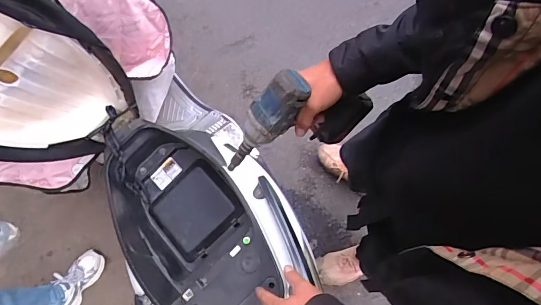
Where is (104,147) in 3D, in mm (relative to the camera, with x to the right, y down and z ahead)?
(-447, -14, 1048)

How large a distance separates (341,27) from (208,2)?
2.103 ft

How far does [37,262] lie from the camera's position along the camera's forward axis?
1506 mm

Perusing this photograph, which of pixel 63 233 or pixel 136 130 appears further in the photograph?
pixel 63 233

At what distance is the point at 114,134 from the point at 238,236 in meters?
0.464

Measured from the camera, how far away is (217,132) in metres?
1.224

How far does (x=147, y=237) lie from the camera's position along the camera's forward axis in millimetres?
1061

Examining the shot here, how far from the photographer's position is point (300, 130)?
0.613 metres

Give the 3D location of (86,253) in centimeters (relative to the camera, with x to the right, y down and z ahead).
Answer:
(-70.0, 38.3, 147.7)

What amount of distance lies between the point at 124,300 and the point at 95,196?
0.411m

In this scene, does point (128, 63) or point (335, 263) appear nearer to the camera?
point (128, 63)

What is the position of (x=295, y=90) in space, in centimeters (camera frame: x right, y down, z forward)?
(3.3, -8.4, 52.6)

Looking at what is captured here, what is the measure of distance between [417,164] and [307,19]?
1.337m

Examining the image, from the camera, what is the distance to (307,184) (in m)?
1.556

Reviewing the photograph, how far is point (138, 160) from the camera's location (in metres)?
1.104

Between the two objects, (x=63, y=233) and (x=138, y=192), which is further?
(x=63, y=233)

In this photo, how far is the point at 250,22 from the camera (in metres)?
1.782

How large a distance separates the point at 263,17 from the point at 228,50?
0.218m

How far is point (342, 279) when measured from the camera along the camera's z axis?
4.655 feet

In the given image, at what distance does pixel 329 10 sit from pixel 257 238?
1.302 m

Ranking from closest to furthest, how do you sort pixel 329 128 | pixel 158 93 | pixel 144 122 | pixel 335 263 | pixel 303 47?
pixel 329 128 → pixel 144 122 → pixel 158 93 → pixel 335 263 → pixel 303 47

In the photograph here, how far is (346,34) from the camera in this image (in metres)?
1.797

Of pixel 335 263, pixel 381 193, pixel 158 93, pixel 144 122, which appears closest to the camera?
pixel 381 193
